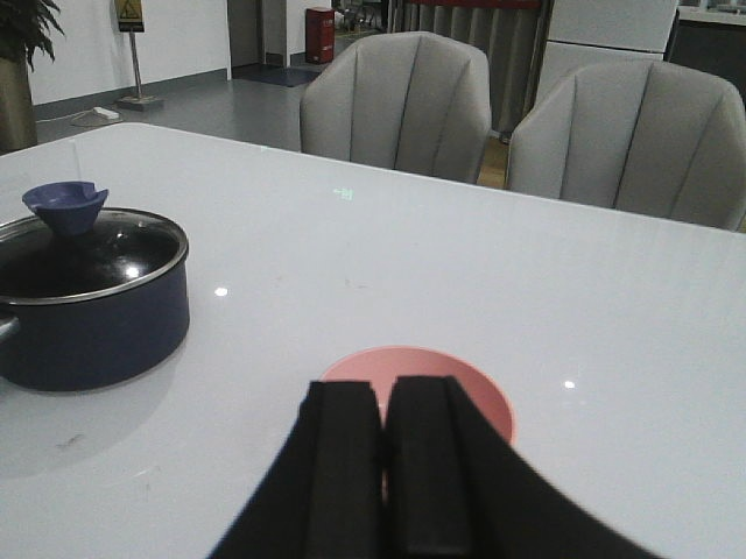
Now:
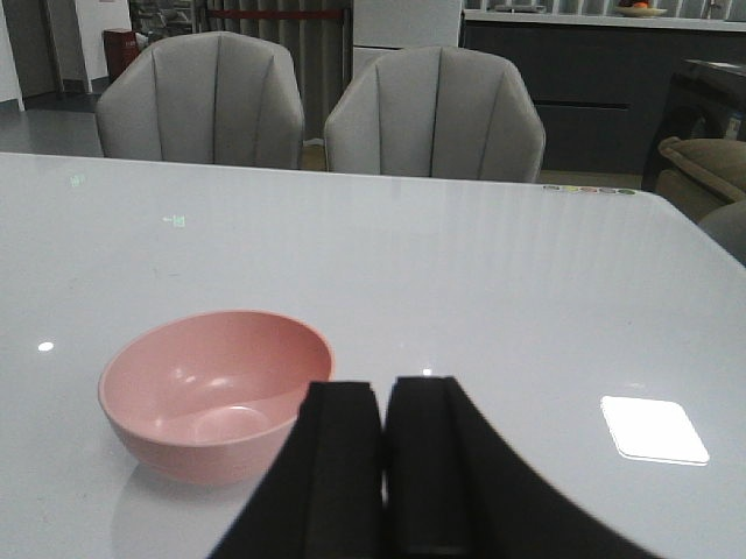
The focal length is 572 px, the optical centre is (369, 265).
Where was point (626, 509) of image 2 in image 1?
out of view
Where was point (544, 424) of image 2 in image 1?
[721, 528]
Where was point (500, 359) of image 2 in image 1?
[680, 442]
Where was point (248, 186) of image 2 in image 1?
[431, 199]
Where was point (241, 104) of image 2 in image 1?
[430, 105]
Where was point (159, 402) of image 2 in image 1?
hidden
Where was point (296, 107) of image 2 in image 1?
[484, 113]
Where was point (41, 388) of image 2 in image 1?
[250, 379]
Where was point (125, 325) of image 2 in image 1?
[318, 330]
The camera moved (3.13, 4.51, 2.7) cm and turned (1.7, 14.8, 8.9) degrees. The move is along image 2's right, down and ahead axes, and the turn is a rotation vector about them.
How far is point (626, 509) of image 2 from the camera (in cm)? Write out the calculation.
Same point in image 1: out of view, so can't triangulate
Depth by eye ≈ 33.0 cm
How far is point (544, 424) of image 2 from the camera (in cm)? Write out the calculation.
Same point in image 1: (721, 528)
Lens distortion: small
Without the rotation = (721, 528) rotated by (-1.7, -14.8, -8.9) degrees = (577, 475)
Parallax in y = 475 − 424 = 51 px
Pixels from centre = 475 − 265 = 210 px
Depth = (focal length × move down − pixels from centre × move ahead) / parallax = (572 × 4.51 − 210 × 2.7) / 51 = (2579.72 − 567) / 51 = 2012.72 / 51 = 39.5 cm
